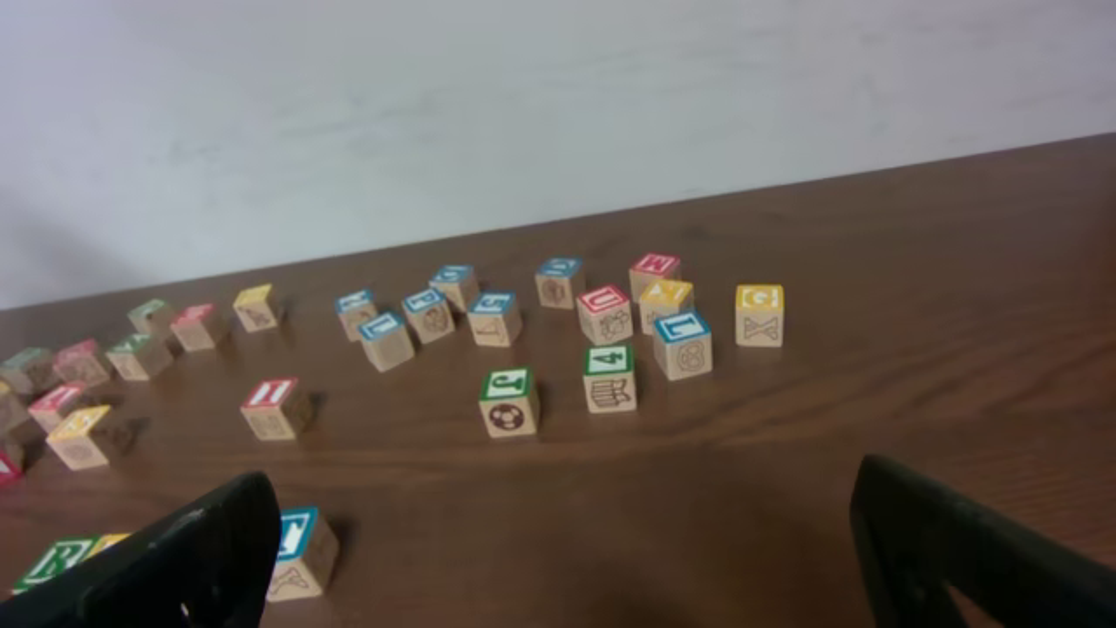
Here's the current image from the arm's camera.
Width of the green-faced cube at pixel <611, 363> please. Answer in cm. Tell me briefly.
The width of the green-faced cube at pixel <611, 363> is 2.9 cm.
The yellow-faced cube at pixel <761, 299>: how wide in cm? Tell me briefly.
Edge to edge, the yellow-faced cube at pixel <761, 299> spans 3.0 cm.
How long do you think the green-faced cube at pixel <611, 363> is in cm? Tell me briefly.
Measured end to end, the green-faced cube at pixel <611, 363> is approximately 4.1 cm.
